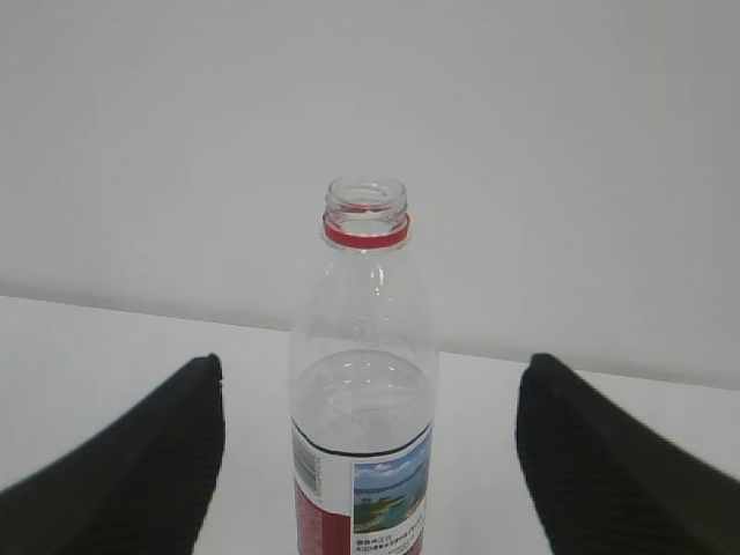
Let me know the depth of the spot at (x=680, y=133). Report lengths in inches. 14.8
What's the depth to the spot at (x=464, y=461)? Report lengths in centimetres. 37.7
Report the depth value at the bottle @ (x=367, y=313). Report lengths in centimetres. 21.1
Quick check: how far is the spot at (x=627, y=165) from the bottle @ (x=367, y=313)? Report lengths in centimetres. 26.7
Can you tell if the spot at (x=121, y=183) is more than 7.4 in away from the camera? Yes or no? yes
